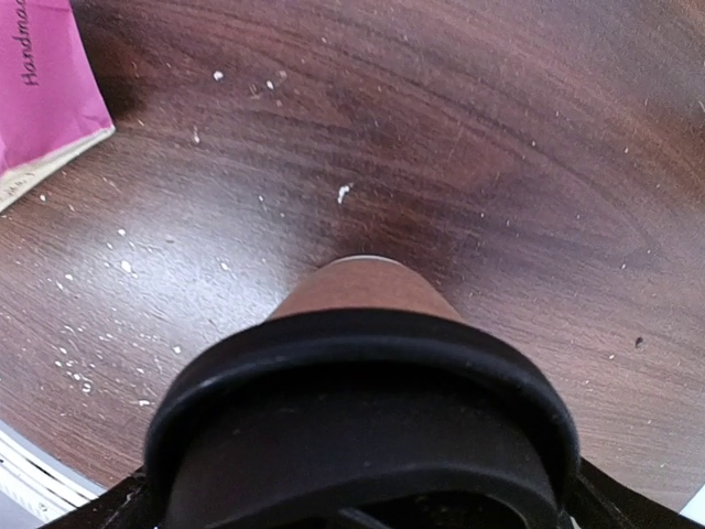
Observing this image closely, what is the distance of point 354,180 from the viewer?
0.134 m

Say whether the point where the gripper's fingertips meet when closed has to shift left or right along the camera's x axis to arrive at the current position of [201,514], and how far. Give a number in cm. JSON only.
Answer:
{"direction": "left", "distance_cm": 2.3}

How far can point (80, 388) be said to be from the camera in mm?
166

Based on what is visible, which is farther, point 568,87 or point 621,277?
point 621,277

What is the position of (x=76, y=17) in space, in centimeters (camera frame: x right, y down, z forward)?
(-13.0, -11.3, 11.2)

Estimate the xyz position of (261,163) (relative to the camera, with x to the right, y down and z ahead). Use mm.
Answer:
(-36, -36, 133)

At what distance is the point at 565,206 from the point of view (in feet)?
0.443

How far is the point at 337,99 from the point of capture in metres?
0.126

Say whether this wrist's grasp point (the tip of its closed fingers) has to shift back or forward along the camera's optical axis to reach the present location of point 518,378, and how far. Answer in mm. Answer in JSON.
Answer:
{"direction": "back", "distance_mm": 37}

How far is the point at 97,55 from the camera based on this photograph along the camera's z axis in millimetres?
119

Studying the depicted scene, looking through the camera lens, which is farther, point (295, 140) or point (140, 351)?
point (140, 351)

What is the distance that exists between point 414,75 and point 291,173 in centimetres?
5.8

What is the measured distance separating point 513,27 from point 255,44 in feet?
0.325

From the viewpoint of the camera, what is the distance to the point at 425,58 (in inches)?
4.77

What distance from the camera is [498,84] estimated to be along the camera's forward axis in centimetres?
12.3

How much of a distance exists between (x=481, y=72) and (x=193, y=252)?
0.437 feet

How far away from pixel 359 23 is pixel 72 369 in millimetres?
225

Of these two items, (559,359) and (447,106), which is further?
(559,359)

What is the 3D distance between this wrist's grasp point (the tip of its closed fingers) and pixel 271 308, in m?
0.076

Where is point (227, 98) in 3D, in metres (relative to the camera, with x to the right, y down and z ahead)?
(-0.049, -0.061, 0.126)

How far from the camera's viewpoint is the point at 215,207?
0.138 m

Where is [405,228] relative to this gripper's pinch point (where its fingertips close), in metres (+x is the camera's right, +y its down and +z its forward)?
(0.016, -0.067, 0.047)

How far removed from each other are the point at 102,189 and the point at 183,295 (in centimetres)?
6.1

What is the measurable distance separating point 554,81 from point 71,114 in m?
0.175

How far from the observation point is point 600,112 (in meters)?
0.124
